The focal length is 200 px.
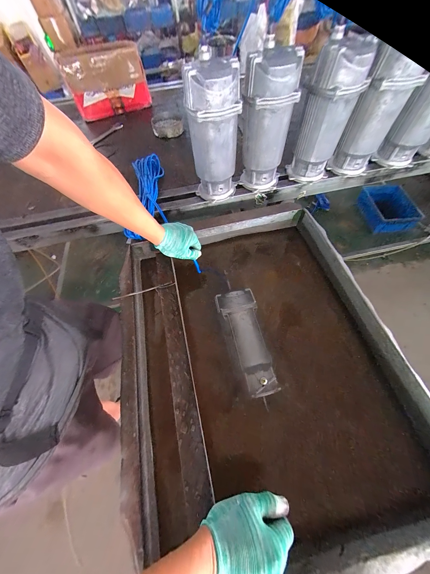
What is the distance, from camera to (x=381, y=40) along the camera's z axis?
0.431m

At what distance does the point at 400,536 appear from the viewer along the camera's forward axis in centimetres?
30.5

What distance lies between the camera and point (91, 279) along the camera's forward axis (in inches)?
59.76

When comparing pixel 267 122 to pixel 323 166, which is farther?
pixel 323 166

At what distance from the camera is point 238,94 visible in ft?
1.512

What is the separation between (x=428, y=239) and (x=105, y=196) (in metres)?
1.875

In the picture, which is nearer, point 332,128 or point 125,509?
point 125,509

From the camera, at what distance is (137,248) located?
0.613 metres

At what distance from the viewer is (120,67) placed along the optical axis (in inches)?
34.93

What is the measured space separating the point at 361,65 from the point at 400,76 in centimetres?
13.0

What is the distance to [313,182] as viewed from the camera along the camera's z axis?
66.6 cm

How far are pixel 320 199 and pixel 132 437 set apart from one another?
1954mm

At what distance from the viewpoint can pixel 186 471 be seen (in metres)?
0.349

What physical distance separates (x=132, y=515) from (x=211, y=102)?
0.797 m

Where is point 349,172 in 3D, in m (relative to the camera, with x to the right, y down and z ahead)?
(0.460, -0.390, 0.678)

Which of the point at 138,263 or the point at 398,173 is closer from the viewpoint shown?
the point at 138,263

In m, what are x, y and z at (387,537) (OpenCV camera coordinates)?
(0.271, 0.394, 0.309)

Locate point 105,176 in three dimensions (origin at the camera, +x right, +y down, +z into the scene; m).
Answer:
(-0.173, -0.173, 0.311)

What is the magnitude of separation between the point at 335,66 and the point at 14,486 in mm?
985

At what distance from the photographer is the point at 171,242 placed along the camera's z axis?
49.2 cm

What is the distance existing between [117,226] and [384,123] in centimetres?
84.6

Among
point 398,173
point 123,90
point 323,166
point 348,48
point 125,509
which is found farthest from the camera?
point 123,90

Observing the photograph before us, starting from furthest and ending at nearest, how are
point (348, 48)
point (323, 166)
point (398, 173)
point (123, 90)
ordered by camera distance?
point (123, 90)
point (398, 173)
point (323, 166)
point (348, 48)
